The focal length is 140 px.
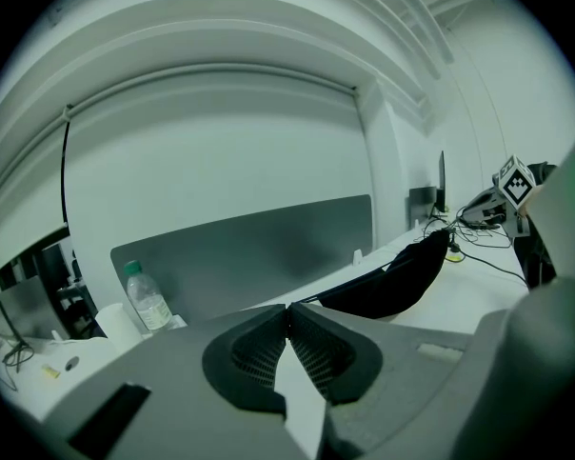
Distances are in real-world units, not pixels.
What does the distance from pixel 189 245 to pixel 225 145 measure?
44.5 cm

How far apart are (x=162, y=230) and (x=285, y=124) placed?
70.9 centimetres

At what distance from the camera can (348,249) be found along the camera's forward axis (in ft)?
1.582

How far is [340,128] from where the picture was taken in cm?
73.1

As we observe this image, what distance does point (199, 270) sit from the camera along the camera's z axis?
0.973 ft

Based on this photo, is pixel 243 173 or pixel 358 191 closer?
pixel 243 173

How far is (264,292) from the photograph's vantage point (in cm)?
37.4

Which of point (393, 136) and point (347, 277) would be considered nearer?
point (347, 277)

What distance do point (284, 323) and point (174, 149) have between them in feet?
2.219

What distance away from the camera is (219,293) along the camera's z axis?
32.2cm

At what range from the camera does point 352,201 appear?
460 mm

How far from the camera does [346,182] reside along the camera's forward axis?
78.3 centimetres

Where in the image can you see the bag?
(404, 277)

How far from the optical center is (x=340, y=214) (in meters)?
0.443

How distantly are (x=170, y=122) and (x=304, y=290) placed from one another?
0.811m

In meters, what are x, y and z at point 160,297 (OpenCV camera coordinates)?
(-0.270, 0.143, 0.230)

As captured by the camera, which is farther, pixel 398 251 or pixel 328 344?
pixel 398 251

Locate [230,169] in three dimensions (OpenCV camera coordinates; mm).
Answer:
(-228, -246, 535)
